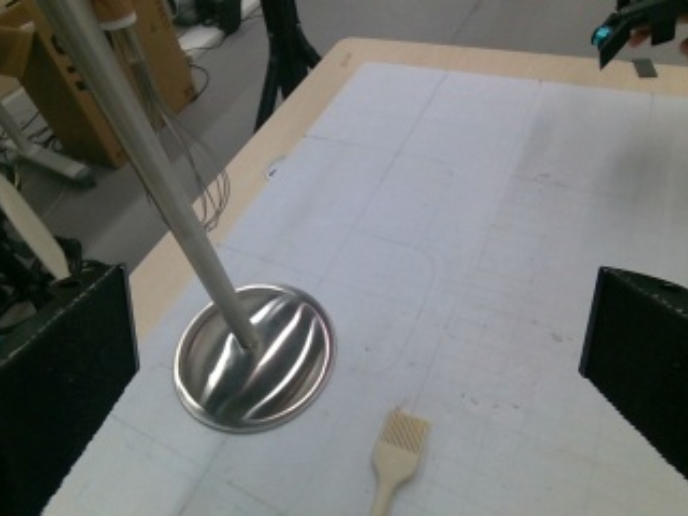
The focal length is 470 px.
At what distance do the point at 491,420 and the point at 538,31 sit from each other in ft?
6.463

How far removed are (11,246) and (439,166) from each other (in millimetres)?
1113

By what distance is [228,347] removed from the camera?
1.344 ft

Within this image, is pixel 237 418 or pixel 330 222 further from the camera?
pixel 330 222

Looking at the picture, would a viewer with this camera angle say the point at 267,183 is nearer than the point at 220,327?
No

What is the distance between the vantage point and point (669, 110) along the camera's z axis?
0.564 metres

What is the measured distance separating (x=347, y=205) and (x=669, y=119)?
1.253ft

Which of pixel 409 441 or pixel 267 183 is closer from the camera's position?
pixel 409 441

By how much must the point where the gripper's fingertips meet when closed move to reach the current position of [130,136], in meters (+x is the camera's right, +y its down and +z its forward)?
(-0.109, -0.068, 0.113)

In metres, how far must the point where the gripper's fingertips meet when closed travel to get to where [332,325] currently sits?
0.316

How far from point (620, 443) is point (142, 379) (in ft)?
1.250

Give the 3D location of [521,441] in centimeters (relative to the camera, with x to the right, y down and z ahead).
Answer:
(12.8, 13.4, 34.7)

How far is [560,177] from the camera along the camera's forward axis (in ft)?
1.688

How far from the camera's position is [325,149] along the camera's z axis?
1.930ft

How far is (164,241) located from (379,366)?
0.990 feet

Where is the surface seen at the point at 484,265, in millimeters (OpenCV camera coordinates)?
(132, 7, 451)

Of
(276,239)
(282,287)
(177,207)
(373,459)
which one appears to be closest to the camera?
(177,207)

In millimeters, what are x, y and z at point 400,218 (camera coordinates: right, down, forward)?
(59, -42, 500)

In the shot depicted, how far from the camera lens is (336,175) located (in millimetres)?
557

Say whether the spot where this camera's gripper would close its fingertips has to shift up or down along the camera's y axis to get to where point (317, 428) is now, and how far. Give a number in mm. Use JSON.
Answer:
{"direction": "down", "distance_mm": 127}

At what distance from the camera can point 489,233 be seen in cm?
47.5

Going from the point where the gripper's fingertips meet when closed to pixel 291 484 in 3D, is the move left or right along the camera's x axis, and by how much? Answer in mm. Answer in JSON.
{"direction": "left", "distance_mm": 41}

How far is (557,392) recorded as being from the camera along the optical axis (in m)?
0.369

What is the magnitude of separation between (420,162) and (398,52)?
0.965 ft

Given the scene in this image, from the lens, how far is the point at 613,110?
1.888 feet

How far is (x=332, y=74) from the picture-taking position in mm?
739

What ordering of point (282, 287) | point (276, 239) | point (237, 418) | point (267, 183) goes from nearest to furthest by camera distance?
point (237, 418) < point (282, 287) < point (276, 239) < point (267, 183)
